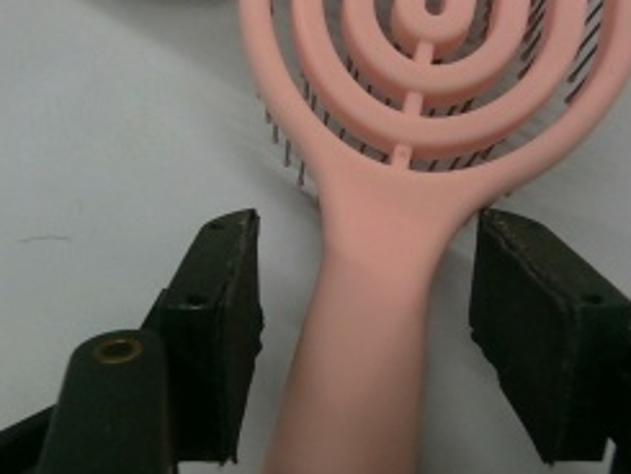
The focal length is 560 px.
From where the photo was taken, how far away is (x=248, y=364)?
0.084 m

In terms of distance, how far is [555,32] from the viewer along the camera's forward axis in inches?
3.74

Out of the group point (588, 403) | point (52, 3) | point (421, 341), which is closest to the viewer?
point (588, 403)

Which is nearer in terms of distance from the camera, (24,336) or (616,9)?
(616,9)

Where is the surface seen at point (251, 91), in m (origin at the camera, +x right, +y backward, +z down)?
(-0.016, -0.136, -0.036)

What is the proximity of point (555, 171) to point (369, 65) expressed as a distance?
0.054 meters

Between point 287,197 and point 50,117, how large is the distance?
2.50 inches

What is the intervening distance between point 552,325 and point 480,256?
0.021 m

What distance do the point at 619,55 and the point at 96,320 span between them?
11.4 centimetres

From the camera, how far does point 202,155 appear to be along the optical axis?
0.430ft

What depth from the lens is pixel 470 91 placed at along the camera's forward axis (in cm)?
10.0

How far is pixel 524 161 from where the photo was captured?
0.313 ft

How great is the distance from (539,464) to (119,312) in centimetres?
9.0

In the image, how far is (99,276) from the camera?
0.124 m

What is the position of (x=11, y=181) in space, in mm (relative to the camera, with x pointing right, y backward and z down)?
(-72, -132, -13)

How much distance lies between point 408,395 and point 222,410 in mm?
28

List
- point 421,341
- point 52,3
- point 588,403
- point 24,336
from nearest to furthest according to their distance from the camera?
1. point 588,403
2. point 421,341
3. point 24,336
4. point 52,3

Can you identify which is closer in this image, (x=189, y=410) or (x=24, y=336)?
(x=189, y=410)

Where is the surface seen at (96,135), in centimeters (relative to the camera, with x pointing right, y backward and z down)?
(-5.3, -13.5, -2.5)

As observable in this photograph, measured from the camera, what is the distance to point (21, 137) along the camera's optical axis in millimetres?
136

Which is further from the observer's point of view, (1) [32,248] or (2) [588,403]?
(1) [32,248]

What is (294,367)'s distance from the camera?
0.084 m

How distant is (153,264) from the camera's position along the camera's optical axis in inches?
4.88
